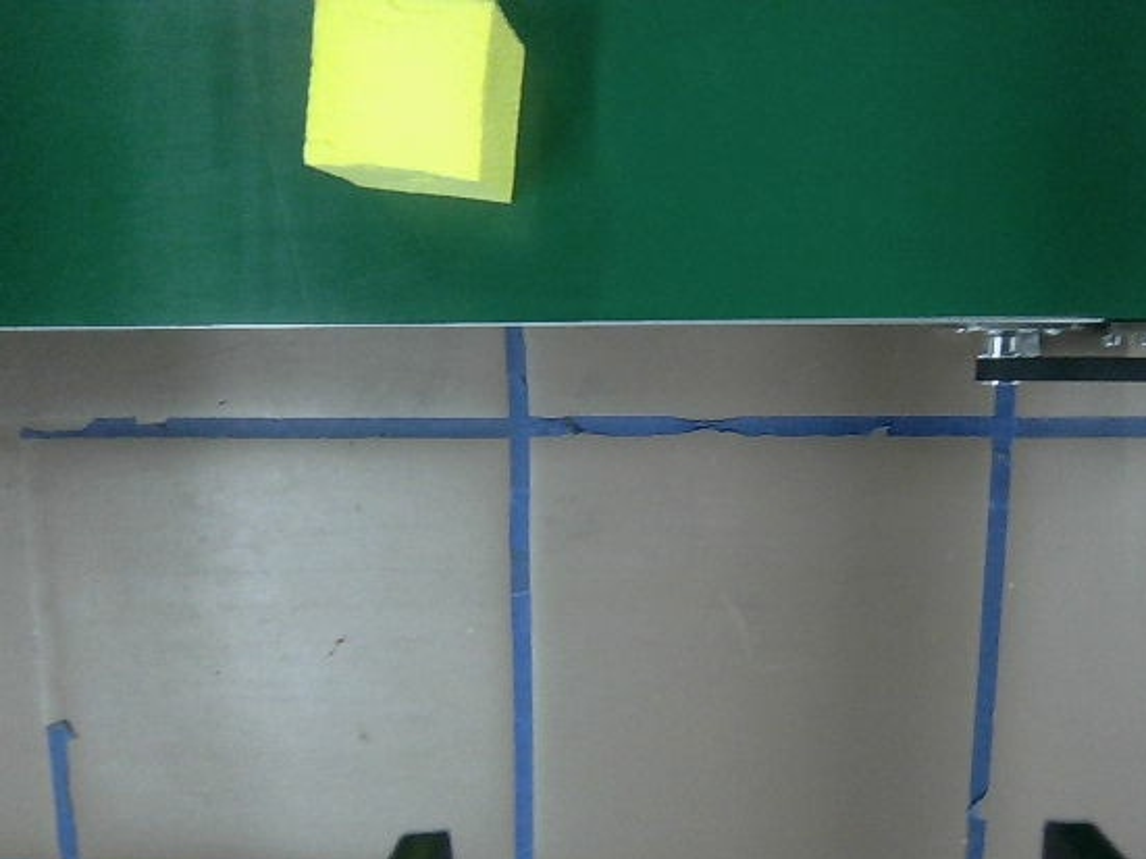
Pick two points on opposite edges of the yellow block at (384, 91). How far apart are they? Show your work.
Actual span ~ 7.6 cm
Opposite edges: (311, 86), (518, 102)
Span in the image = sqrt((518 - 311)**2 + (102 - 86)**2) = 208 px
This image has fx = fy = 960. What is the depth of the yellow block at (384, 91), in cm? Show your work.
Depth = focal length * actual span / span in the image = 960 * 7.6 / 208 = 35.1 cm
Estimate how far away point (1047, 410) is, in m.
0.475
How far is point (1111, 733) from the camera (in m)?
0.501
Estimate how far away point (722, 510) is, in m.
0.485
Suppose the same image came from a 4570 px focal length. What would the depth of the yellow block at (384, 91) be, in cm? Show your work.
Depth = focal length * actual span / span in the image = 4570 * 7.6 / 208 = 167.0 cm
